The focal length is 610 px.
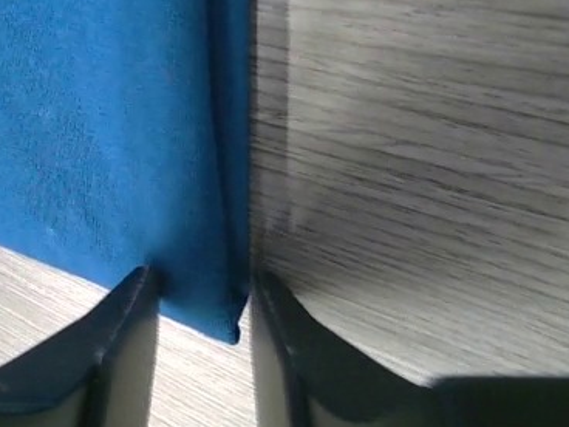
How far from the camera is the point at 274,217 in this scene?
0.139m

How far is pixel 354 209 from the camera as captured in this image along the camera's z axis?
4.99 inches

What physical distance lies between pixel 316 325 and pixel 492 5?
0.058 meters

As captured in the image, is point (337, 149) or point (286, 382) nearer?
point (286, 382)

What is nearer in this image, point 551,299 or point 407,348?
point 551,299

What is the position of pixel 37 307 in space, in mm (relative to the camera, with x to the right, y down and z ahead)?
(-95, 36, 224)

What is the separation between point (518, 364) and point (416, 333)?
2.1 centimetres

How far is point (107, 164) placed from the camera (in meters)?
0.143

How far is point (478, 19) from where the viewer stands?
9.7 cm

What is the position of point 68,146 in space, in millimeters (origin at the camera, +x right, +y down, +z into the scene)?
(-54, -17, 147)

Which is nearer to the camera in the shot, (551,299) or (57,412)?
(57,412)

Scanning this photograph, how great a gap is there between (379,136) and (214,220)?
4.2cm

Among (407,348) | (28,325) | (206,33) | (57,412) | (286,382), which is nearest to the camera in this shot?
(57,412)

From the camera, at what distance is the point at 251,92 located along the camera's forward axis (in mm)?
124

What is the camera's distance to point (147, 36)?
4.60 inches

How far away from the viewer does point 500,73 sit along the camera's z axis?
0.100 meters

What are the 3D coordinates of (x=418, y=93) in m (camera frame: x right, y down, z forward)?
(0.023, -0.021, 0.107)

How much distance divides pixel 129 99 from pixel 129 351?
60 millimetres

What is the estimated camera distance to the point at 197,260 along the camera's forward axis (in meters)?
0.144

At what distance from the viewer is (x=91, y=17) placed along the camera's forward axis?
0.401 feet

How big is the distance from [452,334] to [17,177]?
0.120m

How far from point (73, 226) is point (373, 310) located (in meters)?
0.083

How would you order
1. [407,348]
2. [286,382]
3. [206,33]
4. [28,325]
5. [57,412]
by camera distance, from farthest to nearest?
[28,325]
[407,348]
[206,33]
[286,382]
[57,412]
